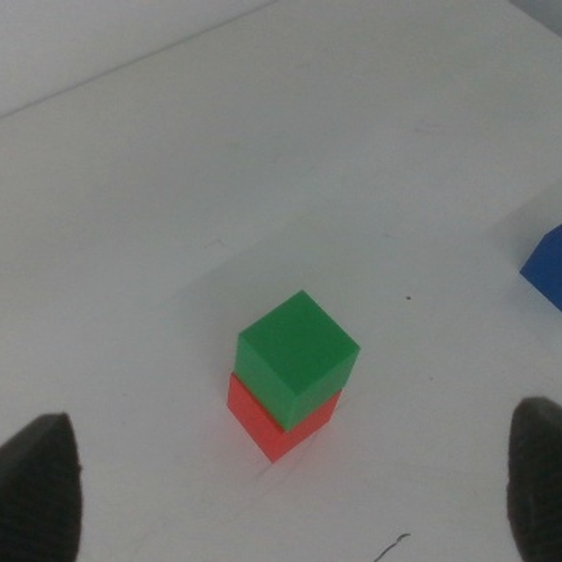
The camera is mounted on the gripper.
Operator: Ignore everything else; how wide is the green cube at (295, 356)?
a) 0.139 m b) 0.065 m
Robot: b) 0.065 m
